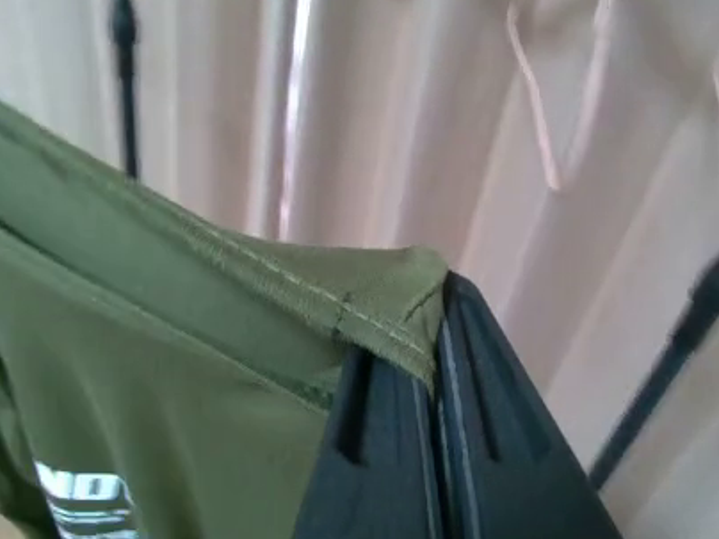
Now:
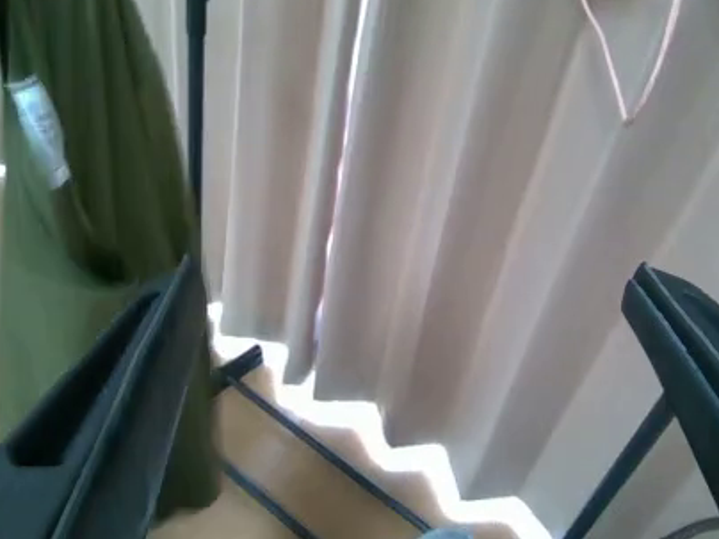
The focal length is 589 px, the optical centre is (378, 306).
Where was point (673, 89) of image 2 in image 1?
[607, 129]
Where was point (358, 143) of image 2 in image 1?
[300, 184]
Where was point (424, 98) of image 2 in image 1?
[364, 138]
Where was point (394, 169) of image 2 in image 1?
[338, 209]
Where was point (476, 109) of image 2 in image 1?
[416, 150]
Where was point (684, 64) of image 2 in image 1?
[615, 105]
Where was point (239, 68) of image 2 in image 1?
[174, 111]
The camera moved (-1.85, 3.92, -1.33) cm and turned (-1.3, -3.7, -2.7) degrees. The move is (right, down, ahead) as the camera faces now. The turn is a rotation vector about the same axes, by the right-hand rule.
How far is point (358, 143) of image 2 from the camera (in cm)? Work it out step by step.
In image 1: (300, 184)
Lens distortion: small
Corrected for the turn = (300, 184) rotated by (1.3, 3.7, 2.7) degrees = (344, 168)
Shift in y = 168 - 143 = 25 px
Pixels from centre = 168 - 306 = -138 px
Depth = (focal length * move down - pixels from centre * move ahead) / shift = (589 * 3.92 - (-138) * (-1.33)) / 25 = (2308.88 - 183.54) / 25 = 2125.34 / 25 = 85.0 cm
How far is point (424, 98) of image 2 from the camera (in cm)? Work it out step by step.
In image 1: (364, 138)
Lens distortion: small
Corrected for the turn = (364, 138) rotated by (1.3, 3.7, 2.7) degrees = (410, 124)
Shift in y = 124 - 98 = 26 px
Pixels from centre = 124 - 306 = -182 px
Depth = (focal length * move down - pixels from centre * move ahead) / shift = (589 * 3.92 - (-182) * (-1.33)) / 26 = (2308.88 - 242.06) / 26 = 2066.82 / 26 = 79.5 cm
